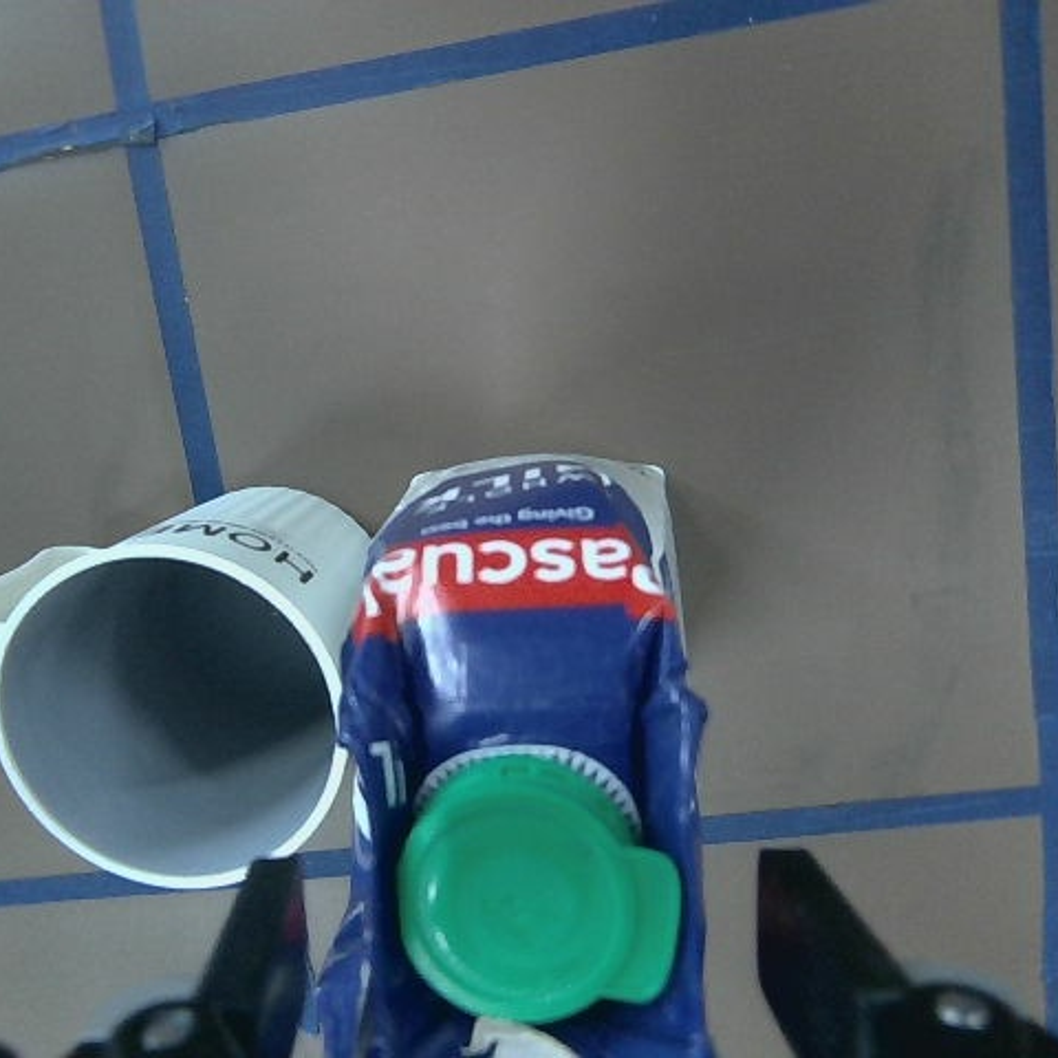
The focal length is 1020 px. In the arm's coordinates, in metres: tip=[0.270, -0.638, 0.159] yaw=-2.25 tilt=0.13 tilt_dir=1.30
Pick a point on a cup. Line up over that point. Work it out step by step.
Cup: pixel (155, 671)
Going straight down, the gripper lands at: (529, 905)
Gap right in the image ≈ -0.118 m
Gap up in the image ≈ -0.004 m
Image right, in the arm's axes = (cos(yaw), sin(yaw)) = (cos(-2.25), sin(-2.25)) = (-0.628, -0.778)
Image up, in the arm's axes = (-sin(yaw), cos(yaw)) = (0.778, -0.628)
Move = gap right × image right + gap up × image up = -0.118 × (-0.628, -0.778) + (-0.004) × (0.778, -0.628) = (0.071, 0.094) m
New position = tip + move = (0.270, -0.638) + (0.071, 0.094) = (0.341, -0.544) m
Distance to move = √(0.071² + 0.094²) = 0.118 m
Lined up before moving (within 0.02 m)? 0.118 ≥ 0.02, so no
